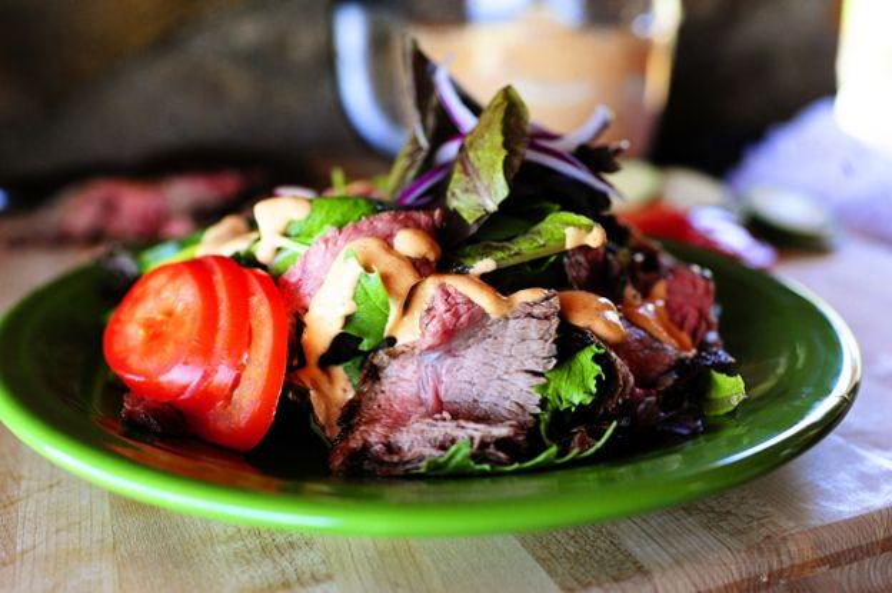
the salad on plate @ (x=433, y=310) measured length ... 18 centimetres
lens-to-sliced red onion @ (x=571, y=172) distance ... 49 centimetres
